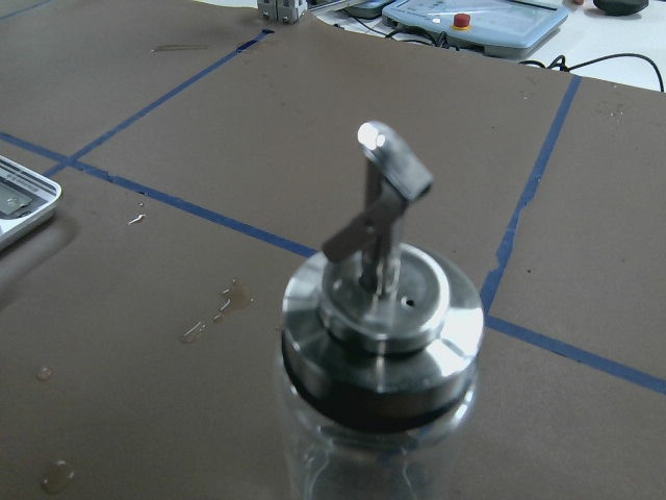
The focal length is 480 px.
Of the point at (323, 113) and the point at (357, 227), the point at (323, 113) is lower.
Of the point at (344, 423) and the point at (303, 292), the point at (344, 423) is lower.
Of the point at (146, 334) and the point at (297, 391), the point at (297, 391) is higher.
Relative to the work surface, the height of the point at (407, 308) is 161 mm.
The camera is 263 mm above the work surface.
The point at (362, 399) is 143 mm above the work surface.
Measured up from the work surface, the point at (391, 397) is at 146 mm.
